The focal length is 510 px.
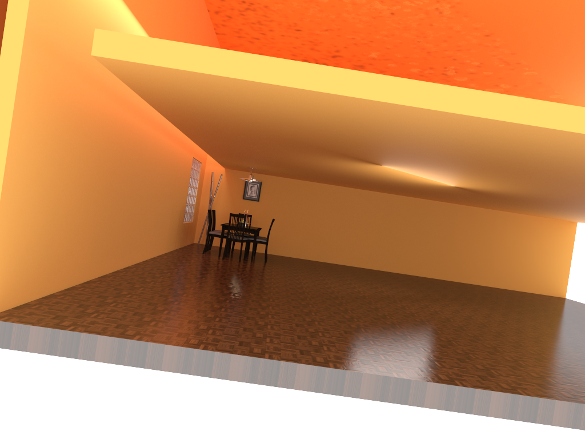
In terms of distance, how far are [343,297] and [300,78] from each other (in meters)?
3.70

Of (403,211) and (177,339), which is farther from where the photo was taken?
(403,211)

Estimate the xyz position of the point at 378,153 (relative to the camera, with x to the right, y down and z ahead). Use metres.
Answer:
(0.92, -0.71, 5.44)

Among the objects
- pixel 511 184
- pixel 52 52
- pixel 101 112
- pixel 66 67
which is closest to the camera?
pixel 52 52

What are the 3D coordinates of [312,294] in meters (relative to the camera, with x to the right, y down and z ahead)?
(0.24, 0.92, 6.23)

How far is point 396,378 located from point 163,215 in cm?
531

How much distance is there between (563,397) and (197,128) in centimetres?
425

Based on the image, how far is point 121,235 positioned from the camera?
573cm

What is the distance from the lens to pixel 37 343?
10.3 feet

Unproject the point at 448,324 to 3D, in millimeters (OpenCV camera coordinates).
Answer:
(1692, 1141, 5485)

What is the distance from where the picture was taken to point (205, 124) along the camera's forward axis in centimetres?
522

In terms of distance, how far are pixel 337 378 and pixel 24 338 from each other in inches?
77.8

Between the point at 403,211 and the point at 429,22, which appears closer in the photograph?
the point at 429,22

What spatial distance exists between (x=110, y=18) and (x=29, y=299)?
98.1 inches

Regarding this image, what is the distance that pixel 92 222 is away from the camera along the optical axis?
477cm

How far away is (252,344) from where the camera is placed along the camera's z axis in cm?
348

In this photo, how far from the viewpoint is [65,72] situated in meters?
3.75

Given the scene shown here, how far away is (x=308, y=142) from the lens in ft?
17.6

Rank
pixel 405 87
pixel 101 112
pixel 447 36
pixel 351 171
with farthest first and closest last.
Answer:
pixel 447 36, pixel 351 171, pixel 101 112, pixel 405 87

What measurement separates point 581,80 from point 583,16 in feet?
9.35

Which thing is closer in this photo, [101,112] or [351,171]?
[101,112]

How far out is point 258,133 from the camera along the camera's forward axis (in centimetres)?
530

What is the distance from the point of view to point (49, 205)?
3829 mm
